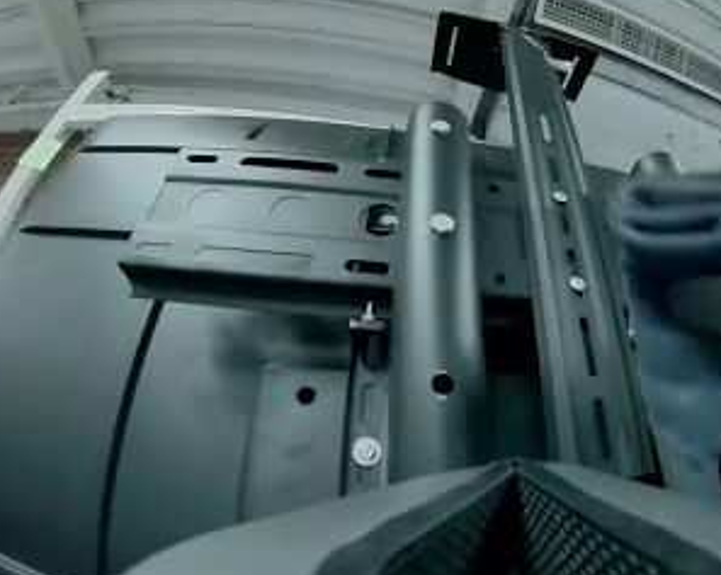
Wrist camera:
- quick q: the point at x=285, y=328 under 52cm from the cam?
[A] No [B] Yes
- B
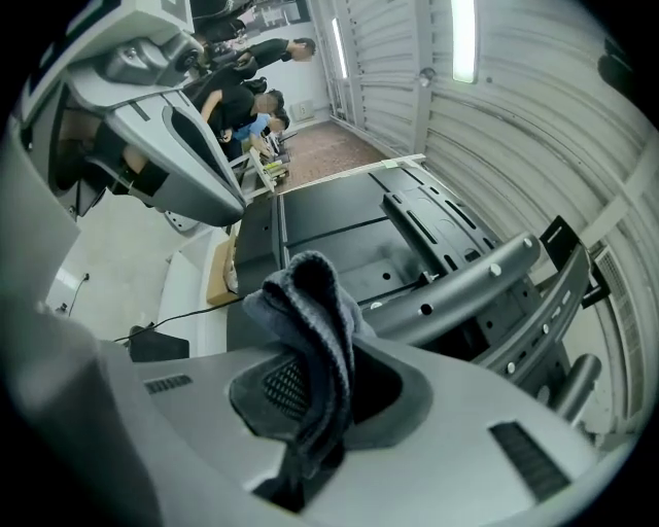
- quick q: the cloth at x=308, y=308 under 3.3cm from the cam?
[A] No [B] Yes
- A
